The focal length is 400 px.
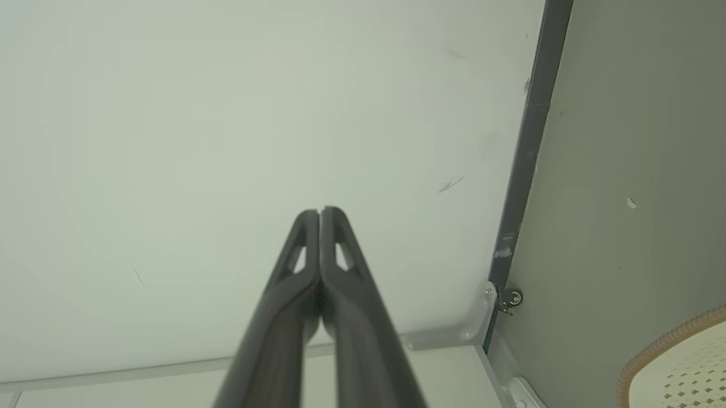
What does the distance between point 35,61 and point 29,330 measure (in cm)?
62.7

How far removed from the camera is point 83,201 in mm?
651

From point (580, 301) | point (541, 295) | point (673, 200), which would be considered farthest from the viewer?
point (541, 295)

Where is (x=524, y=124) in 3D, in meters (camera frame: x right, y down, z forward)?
(0.286, -0.143, 0.785)

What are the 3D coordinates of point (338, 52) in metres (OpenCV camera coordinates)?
(-0.039, -0.234, 0.628)

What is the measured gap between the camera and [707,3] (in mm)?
484

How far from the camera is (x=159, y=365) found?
92.6 centimetres

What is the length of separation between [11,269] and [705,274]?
1108mm

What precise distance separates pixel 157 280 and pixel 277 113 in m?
0.44

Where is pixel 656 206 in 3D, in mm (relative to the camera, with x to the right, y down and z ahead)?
(383, 3, 591)

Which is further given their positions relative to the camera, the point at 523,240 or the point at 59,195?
the point at 523,240

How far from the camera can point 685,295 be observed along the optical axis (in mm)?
567

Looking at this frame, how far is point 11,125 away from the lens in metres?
0.55

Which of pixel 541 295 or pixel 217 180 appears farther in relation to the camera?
pixel 541 295

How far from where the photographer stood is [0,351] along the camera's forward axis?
2.628 ft

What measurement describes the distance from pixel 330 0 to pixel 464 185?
1.430ft

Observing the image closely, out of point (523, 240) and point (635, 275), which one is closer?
point (635, 275)

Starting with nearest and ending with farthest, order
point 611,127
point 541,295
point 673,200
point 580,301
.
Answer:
1. point 673,200
2. point 611,127
3. point 580,301
4. point 541,295

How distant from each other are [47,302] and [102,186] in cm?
33.9

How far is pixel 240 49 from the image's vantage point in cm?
58.6

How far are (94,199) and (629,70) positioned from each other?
85.4cm

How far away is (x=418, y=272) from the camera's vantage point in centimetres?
95.6

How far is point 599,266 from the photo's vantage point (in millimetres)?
712
